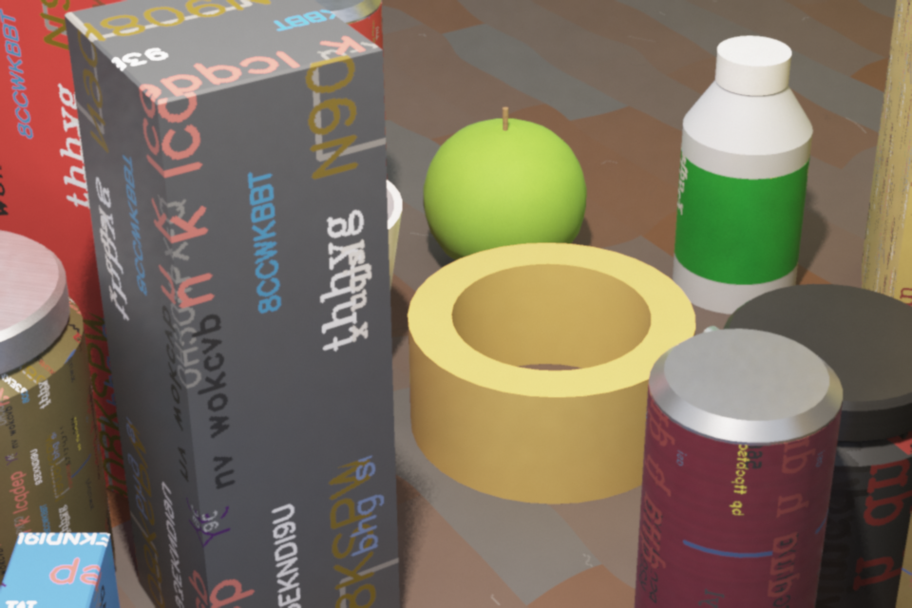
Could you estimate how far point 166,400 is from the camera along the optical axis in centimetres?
52.0

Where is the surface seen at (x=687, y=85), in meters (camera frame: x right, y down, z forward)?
(0.125, -0.118, 0.956)

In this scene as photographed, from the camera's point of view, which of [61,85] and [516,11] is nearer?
[61,85]

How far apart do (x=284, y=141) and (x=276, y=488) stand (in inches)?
4.53

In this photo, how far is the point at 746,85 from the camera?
717mm

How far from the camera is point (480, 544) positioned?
63.1 centimetres

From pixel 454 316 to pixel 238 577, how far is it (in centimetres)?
17.4

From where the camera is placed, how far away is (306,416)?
52.6 centimetres

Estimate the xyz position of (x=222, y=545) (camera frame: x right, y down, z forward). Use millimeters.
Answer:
(-70, 73, 533)

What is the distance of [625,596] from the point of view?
608 millimetres

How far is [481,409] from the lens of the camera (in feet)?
2.090

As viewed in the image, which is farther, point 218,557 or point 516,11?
point 516,11

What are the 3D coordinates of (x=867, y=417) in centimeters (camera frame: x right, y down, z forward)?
(12.1, 3.3, 51.8)

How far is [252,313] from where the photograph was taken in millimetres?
498

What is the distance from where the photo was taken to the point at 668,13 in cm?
104.1

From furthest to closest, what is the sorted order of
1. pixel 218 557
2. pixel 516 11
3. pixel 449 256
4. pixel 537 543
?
1. pixel 516 11
2. pixel 449 256
3. pixel 537 543
4. pixel 218 557

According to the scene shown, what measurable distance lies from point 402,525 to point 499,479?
0.040m

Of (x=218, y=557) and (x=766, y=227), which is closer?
(x=218, y=557)

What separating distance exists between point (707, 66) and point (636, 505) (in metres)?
0.393

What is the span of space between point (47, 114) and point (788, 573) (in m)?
0.279

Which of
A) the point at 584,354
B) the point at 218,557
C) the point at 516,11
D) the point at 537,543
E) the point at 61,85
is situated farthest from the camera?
the point at 516,11

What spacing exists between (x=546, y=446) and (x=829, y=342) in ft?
0.428

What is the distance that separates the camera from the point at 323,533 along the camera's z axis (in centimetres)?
55.2
